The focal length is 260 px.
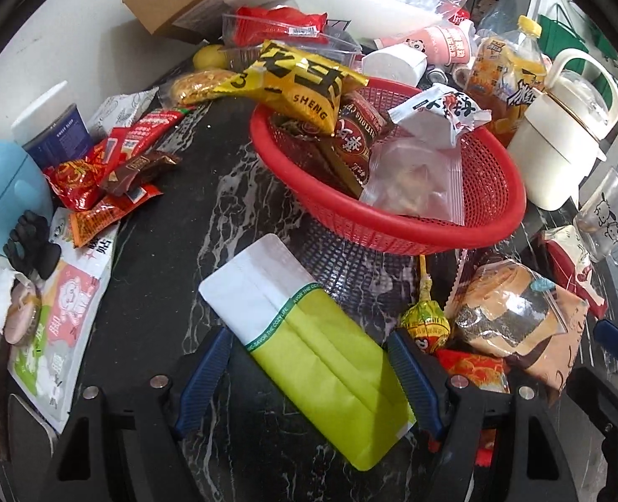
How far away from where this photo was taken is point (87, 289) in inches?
4.72

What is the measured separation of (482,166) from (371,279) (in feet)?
0.403

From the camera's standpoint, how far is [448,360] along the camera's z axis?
0.351 feet

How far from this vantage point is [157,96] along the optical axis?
0.796 feet

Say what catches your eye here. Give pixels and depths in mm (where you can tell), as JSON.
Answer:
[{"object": "brown packet", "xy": [356, 141], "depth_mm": 145}, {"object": "clear zip bag", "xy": [417, 179]}, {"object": "lollipop", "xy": [424, 323], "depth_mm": 107}, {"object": "yellow bag", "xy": [303, 83], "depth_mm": 113}, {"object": "red basket", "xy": [496, 213]}, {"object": "white wrapped snack", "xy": [433, 117], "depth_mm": 138}]

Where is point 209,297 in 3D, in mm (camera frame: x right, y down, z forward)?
(-53, 25, 128)

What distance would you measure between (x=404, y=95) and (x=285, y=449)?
0.265 metres

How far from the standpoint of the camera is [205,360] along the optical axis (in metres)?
0.083

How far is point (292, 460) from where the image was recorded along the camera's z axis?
0.295 feet

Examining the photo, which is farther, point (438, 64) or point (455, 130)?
point (438, 64)

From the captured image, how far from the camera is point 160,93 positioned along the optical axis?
0.236 meters

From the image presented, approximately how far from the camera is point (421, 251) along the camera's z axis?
0.127 metres

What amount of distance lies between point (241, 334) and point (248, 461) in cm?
6.5

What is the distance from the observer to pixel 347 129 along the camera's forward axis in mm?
141

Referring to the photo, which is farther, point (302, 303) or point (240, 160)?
point (240, 160)

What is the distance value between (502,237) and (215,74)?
334mm

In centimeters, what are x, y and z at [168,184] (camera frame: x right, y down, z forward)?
(-11.0, -5.3, 17.6)

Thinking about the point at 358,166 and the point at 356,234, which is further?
the point at 358,166
